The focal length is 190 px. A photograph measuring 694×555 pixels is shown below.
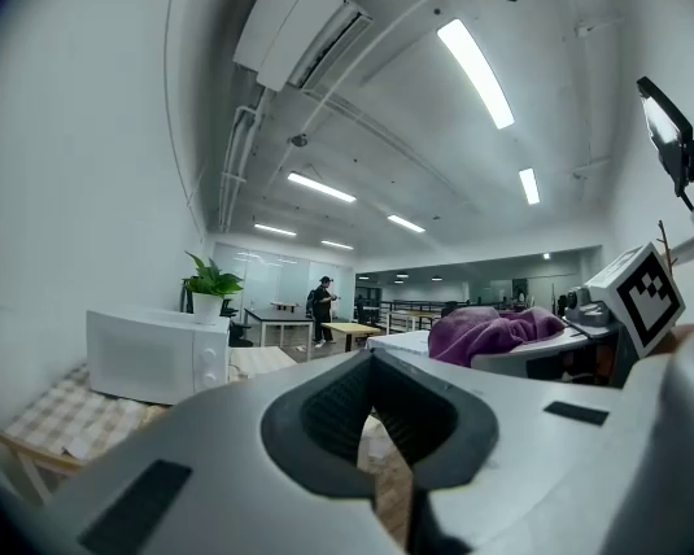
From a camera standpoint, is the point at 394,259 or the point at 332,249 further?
the point at 332,249

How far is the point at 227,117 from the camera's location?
6.501 feet

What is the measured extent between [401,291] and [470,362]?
221.21 inches

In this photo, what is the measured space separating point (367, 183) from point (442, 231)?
8.193ft

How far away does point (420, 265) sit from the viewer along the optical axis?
5.181 meters

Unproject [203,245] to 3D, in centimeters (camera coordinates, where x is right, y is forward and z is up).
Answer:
(-358.0, 431.3, 70.6)

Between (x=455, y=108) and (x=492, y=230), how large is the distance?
136.69 inches

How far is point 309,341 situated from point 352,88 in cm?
346.7

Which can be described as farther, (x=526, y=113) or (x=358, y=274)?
(x=358, y=274)

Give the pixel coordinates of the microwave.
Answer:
(152, 353)

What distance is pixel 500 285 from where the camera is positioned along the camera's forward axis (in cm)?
424.1

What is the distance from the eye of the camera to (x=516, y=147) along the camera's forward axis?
74.13 inches

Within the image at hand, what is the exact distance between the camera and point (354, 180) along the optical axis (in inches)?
152.88

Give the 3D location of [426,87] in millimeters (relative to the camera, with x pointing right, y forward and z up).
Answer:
(856, 1515, 2154)

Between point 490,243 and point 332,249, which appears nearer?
point 490,243

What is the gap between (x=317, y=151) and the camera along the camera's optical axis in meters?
3.110

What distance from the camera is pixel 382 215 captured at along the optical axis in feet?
17.264

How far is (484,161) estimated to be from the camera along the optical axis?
2413 millimetres
